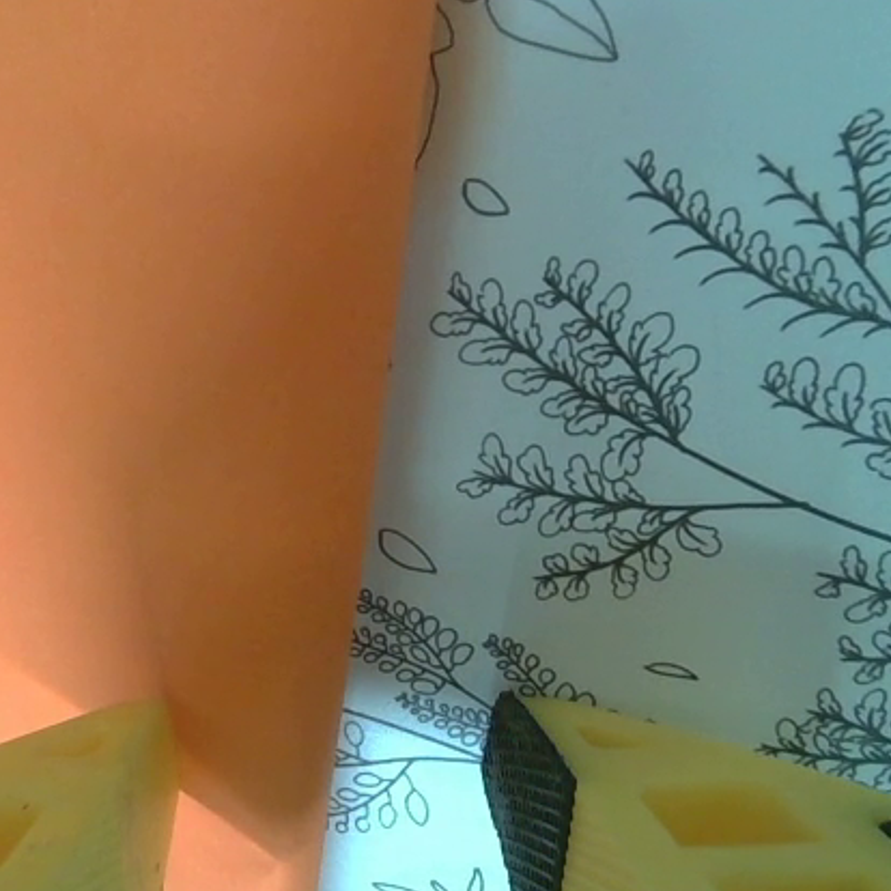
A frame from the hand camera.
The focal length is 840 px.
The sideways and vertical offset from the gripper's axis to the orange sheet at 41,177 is 3 centimeters left and 6 centimeters up.
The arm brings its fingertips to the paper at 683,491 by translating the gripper 3 centimeters right, 3 centimeters up and 0 centimeters back.
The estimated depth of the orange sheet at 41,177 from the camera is 8 centimeters.
